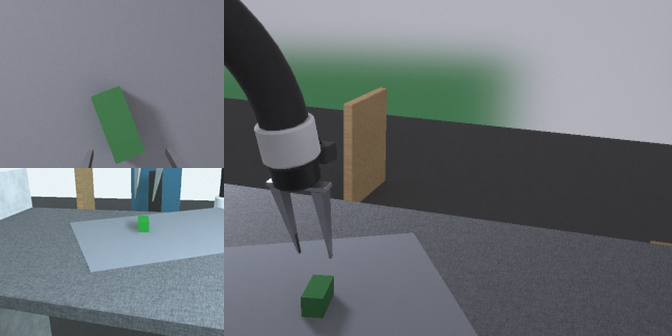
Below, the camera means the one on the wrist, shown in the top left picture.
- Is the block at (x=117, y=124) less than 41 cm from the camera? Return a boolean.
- True
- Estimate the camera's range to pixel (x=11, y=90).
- 19.3 cm.
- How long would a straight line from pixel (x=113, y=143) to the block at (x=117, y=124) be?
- 1.8 cm.
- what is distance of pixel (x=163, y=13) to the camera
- 20.8 cm.
